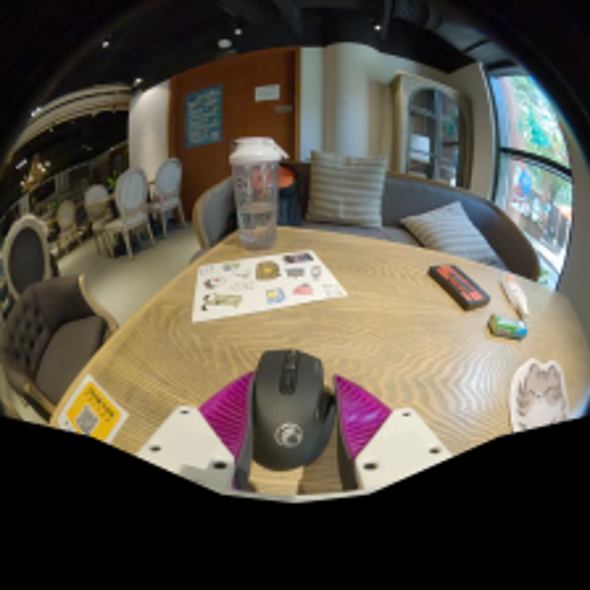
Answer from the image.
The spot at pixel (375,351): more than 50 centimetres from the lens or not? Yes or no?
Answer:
no
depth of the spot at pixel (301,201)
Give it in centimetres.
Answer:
around 128.6 centimetres
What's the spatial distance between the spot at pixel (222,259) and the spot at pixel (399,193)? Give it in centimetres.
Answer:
around 115.8 centimetres
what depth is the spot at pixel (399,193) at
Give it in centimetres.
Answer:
around 115.1 centimetres
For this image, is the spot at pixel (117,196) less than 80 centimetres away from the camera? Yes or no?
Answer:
no
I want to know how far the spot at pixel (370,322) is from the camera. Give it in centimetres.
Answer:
around 28.4 centimetres
